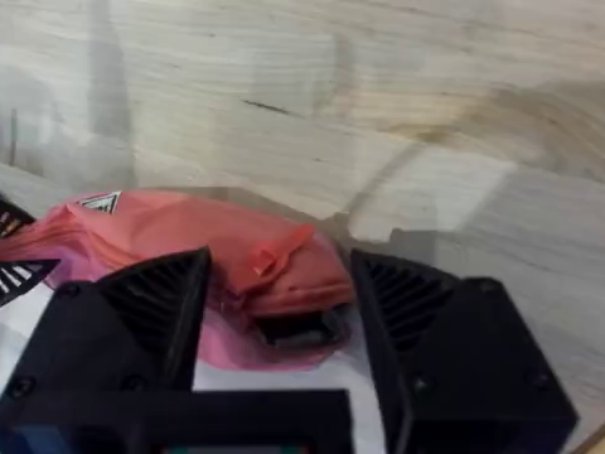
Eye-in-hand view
**Question:** Depth of the surface at column 301, row 336 from the viewer (centimetres)?
**Answer:** 23

**Question:** what is distance between the surface at column 395, row 204 and the surface at column 250, row 62
I need it in centimetres.
**Answer:** 12

**Question:** How far is the surface at column 195, row 120 from me, looking through this camera (centimetres)?
**Answer:** 29

**Question:** Is the surface at column 543, row 169 more distant from the camera than 60 cm?
**Answer:** No

**Question:** How far is the surface at column 571, row 80 from me, looking through this camera (centimetres)?
**Answer:** 22

**Question:** How far away from the viewer does the surface at column 250, row 62 sit (centimetres)?
**Answer:** 27

**Question:** How far from the camera would you say the surface at column 535, row 139 is (centimetres)?
**Answer:** 23

**Question:** What distance separates the surface at column 195, row 120 from the surface at column 571, row 80 (centimetres)?
**Answer:** 20

